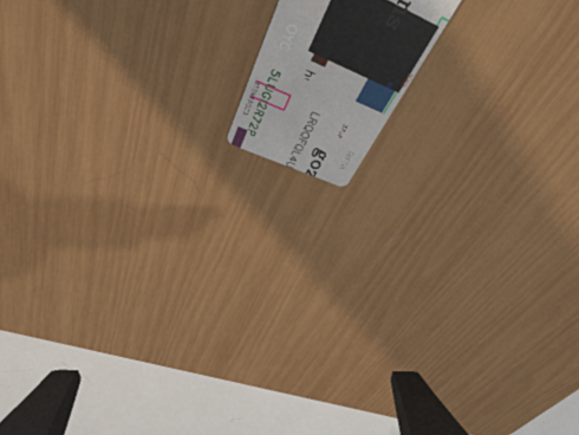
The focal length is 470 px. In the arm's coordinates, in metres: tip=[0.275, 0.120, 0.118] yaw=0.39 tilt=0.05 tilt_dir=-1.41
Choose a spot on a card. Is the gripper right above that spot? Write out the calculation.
Card: at (344, 54)
Going straight down, the gripper lands at: (251, 183)
Offset right in the picture ≈ 0.034 m
Offset up in the picture ≈ 0.053 m
Picture right, in the arm's axes = (cos(yaw), sin(yaw)) = (cos(0.39), sin(0.39)) = (0.925, 0.380)
Picture up, in the arm's axes = (-sin(yaw), cos(yaw)) = (-0.380, 0.925)
Move = offset right × picture right + offset up × picture up = 0.034 × (0.925, 0.380) + 0.053 × (-0.380, 0.925) = (0.011, 0.062) m
Goal = tip + move = (0.275, 0.120) + (0.011, 0.062) = (0.286, 0.182) m
Length of the move = √(0.011² + 0.062²) = 0.063 m
Lined up (within 0.02 m)? 0.063 ≥ 0.02, so no
